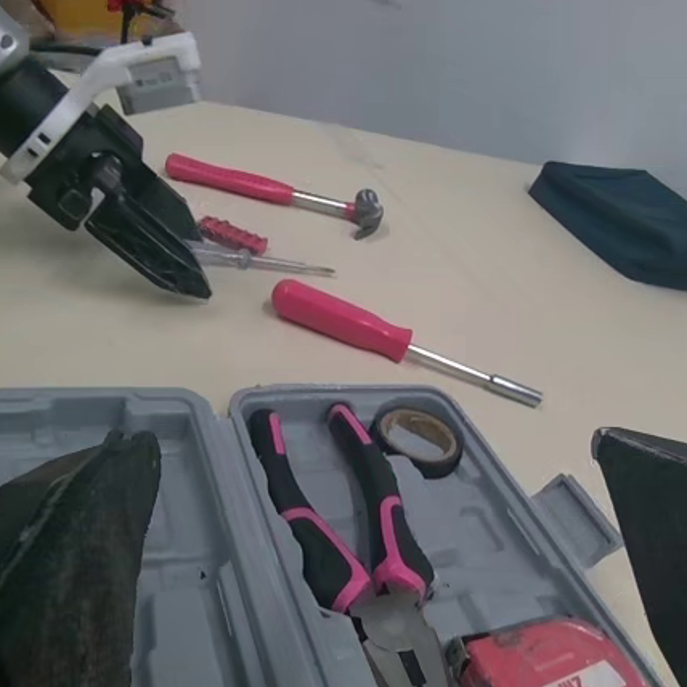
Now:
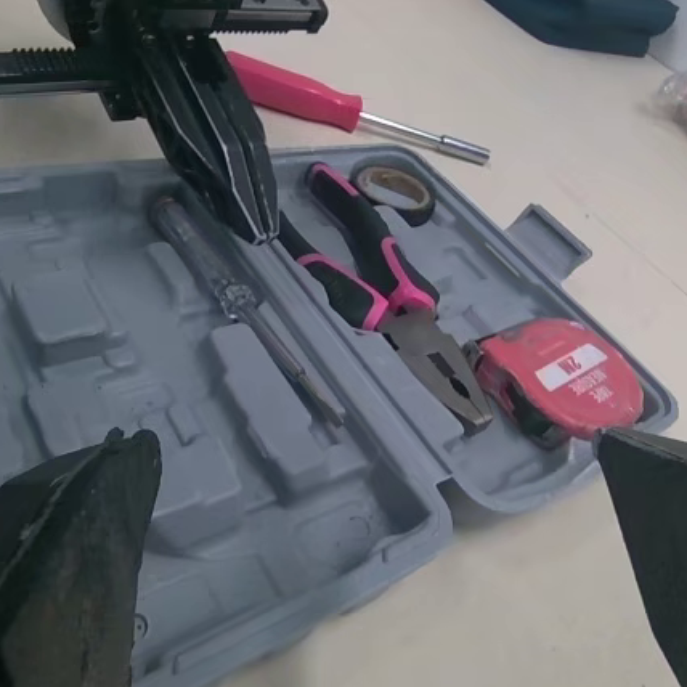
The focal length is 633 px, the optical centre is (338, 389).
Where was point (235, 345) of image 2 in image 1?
[172, 617]
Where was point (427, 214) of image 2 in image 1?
[451, 466]
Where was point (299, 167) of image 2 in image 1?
[322, 404]
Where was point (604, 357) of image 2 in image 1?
[622, 683]
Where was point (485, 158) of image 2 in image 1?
[537, 400]
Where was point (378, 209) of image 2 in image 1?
[391, 460]
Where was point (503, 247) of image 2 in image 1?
[526, 518]
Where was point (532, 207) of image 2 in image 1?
[562, 478]
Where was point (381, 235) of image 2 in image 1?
[384, 493]
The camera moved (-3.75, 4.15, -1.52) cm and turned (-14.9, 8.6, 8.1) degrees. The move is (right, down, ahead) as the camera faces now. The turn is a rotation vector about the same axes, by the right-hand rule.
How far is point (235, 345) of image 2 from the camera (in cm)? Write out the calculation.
Same point in image 1: (172, 617)
Lens distortion: small
With the camera's turn undone = (172, 617) rotated by (14.9, -8.6, -8.1) degrees = (102, 477)
Disparity in x = 102 − 235 = -133 px
Pixels from centre = 102 − 338 = -236 px
Depth = (focal length × move right − pixels from centre × move ahead) / disparity = (633 × (-3.75) − (-236) × (-1.52)) / (-133) = (-2373.75 − 358.72) / (-133) = -2732.47 / (-133) = 20.5 cm
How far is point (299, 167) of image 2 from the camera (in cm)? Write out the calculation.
Same point in image 1: (322, 404)
Lens distortion: small
With the camera's turn undone = (322, 404) rotated by (14.9, -8.6, -8.1) degrees = (214, 245)
Disparity in x = 214 − 299 = -85 px
Pixels from centre = 214 − 338 = -124 px
Depth = (focal length × move right − pixels from centre × move ahead) / disparity = (633 × (-3.75) − (-124) × (-1.52)) / (-85) = (-2373.75 − 188.48) / (-85) = -2562.23 / (-85) = 30.1 cm
